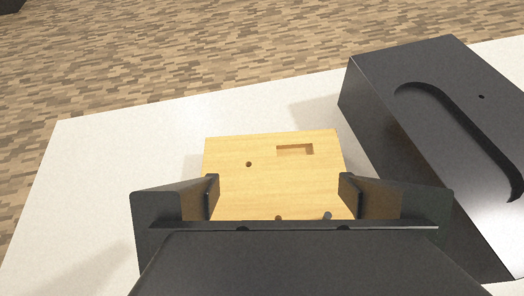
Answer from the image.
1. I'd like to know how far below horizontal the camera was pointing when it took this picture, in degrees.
56
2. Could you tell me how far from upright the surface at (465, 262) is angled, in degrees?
0
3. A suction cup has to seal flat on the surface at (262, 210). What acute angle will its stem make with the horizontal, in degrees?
90
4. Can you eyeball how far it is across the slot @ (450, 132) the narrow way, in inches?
2
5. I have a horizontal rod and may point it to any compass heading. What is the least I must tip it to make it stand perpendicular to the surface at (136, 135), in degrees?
90
